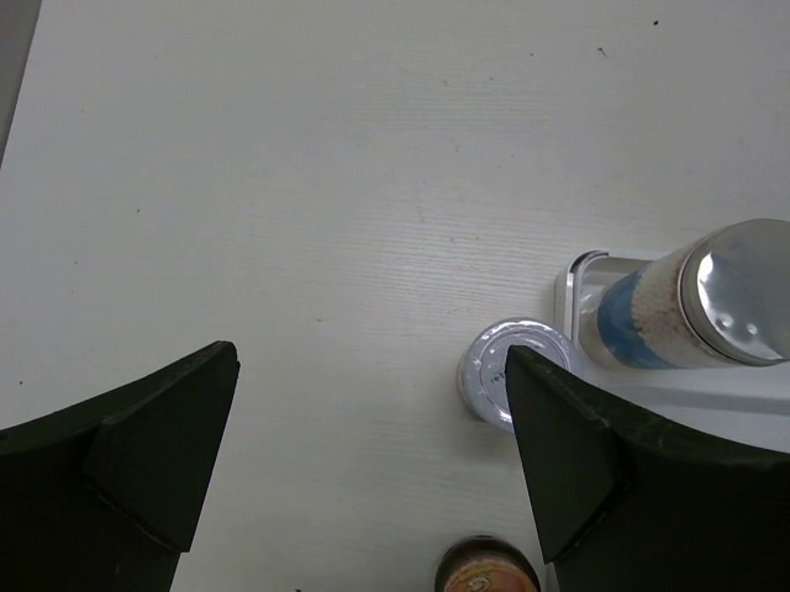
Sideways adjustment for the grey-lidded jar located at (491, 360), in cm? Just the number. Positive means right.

6.1

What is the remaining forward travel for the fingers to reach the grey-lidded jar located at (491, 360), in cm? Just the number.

5.5

